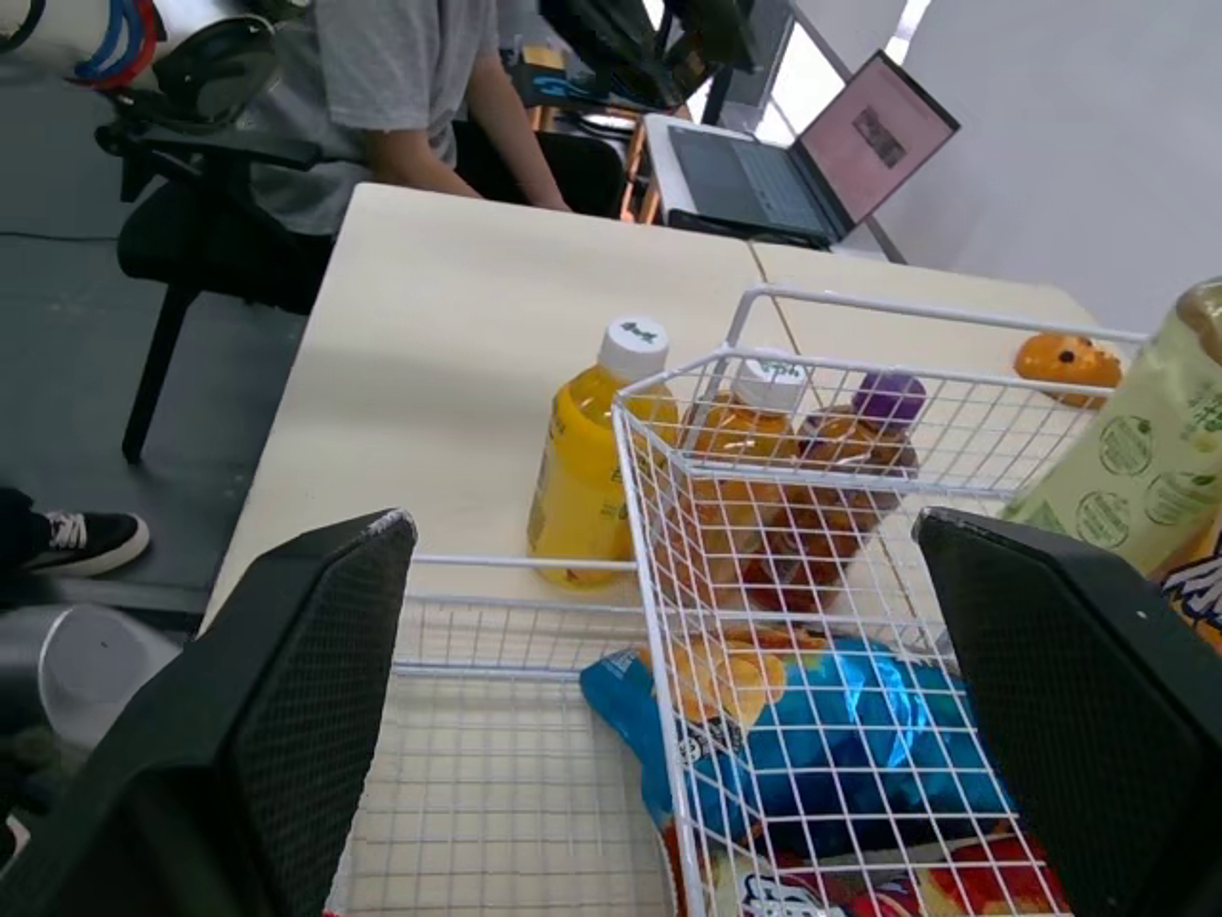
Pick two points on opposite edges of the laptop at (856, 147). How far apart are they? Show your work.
Physical size ≈ 36.3 cm
Endpoints: (695, 207), (948, 114)
Apparent size = √((948 - 695)² + (207 - 114)²) = 270 px
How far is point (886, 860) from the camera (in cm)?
27.0
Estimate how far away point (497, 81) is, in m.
1.04
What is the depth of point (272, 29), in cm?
36.7
